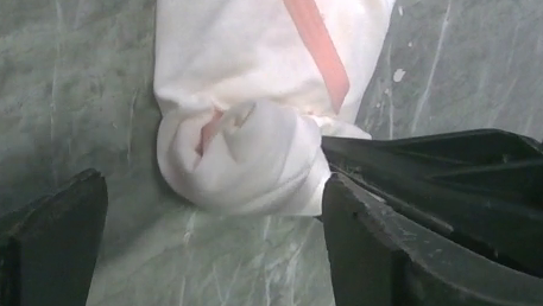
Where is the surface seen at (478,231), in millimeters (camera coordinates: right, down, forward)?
(62, 23, 161)

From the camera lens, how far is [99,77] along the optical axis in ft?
0.469

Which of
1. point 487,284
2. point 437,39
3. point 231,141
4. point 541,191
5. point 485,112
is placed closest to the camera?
point 487,284

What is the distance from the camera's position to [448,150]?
198 mm

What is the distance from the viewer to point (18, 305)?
0.297 ft

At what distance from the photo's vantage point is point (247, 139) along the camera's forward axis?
0.153m

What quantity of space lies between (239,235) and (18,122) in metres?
0.093

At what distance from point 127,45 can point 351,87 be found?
0.085 m

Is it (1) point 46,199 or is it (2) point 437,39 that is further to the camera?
(2) point 437,39

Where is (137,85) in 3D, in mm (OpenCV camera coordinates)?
(-41, -20, 151)

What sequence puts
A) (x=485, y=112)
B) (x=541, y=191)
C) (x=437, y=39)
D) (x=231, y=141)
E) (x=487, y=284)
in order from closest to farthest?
1. (x=487, y=284)
2. (x=231, y=141)
3. (x=541, y=191)
4. (x=437, y=39)
5. (x=485, y=112)

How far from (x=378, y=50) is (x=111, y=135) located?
111 mm

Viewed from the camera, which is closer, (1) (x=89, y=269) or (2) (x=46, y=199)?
(2) (x=46, y=199)

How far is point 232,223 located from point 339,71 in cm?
6.7

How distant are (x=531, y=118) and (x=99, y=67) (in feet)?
0.972

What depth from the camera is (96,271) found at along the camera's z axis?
15.7cm

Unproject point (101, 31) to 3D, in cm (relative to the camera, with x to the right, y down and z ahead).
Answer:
(-4.8, -3.4, 14.0)

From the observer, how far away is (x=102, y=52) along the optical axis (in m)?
0.142

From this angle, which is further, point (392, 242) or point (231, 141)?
point (231, 141)

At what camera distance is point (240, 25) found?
154 mm

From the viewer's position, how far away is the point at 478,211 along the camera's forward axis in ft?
0.526

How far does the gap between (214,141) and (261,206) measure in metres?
0.026

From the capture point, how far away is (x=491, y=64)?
29.3cm
